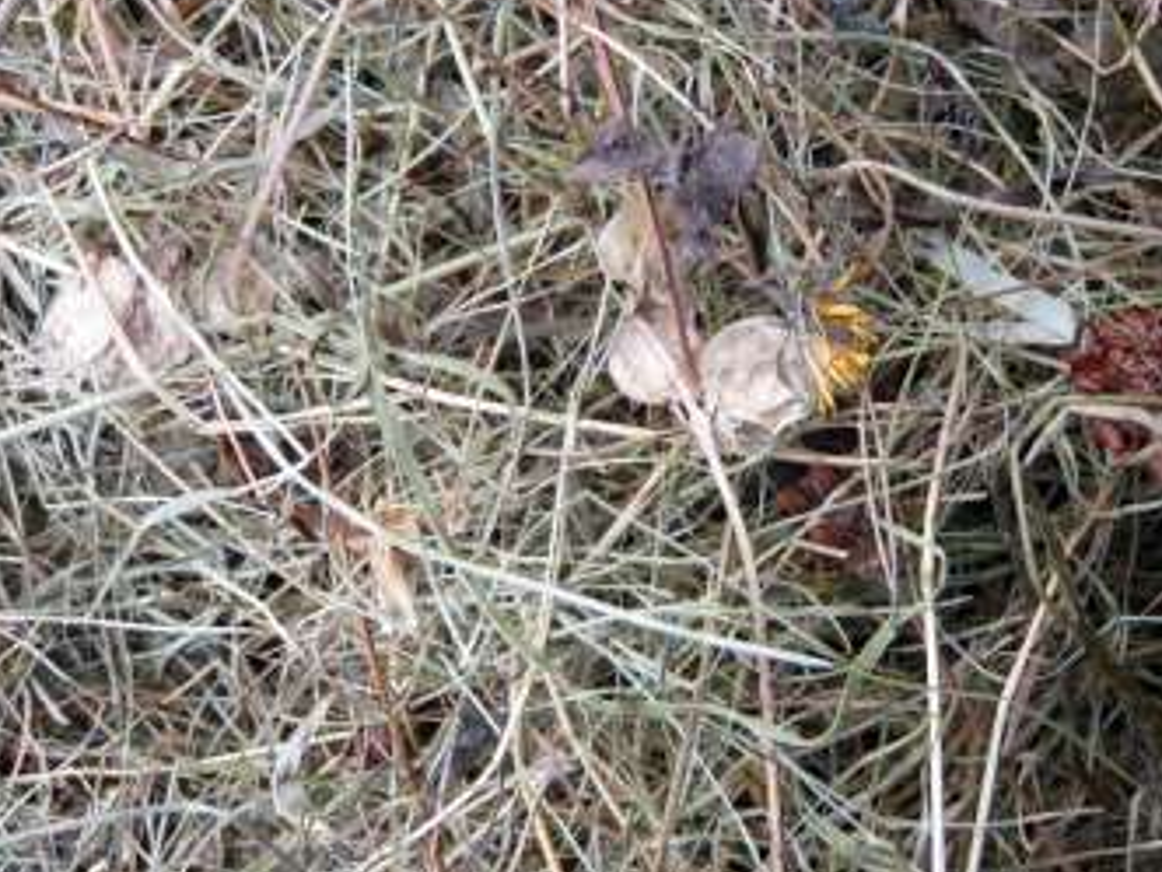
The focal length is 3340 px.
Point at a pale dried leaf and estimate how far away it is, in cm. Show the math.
Pixel: (106, 327)
Opposite edges: (36, 337), (176, 320)
Span in pixels = √((176 - 36)² + (337 - 320)²) = 141 px
Actual span ≈ 3.2 cm
Depth = focal length · actual span / span in pixels = 3340 · 3.2 / 141 = 75.8 cm
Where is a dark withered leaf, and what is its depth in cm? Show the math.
Pixel: (712, 187)
Opposite edges: (684, 250), (733, 131)
Span in pixels = √((733 - 684)² + (250 - 131)²) = 129 px
Actual span ≈ 2.7 cm
Depth = focal length · actual span / span in pixels = 3340 · 2.7 / 129 = 69.9 cm
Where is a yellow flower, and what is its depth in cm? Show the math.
Pixel: (841, 348)
Opposite edges: (831, 411), (841, 285)
Span in pixels = √((841 - 831)² + (411 - 285)²) = 126 px
Actual span ≈ 2.7 cm
Depth = focal length · actual span / span in pixels = 3340 · 2.7 / 126 = 71.6 cm
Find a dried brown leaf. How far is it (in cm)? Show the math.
Pixel: (757, 379)
Opposite edges: (747, 446), (764, 316)
Span in pixels = √((764 - 747)² + (446 - 316)²) = 131 px
Actual span ≈ 2.8 cm
Depth = focal length · actual span / span in pixels = 3340 · 2.8 / 131 = 71.4 cm
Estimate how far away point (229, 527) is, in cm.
74.5
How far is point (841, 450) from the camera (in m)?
0.723
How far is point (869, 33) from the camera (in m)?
0.726
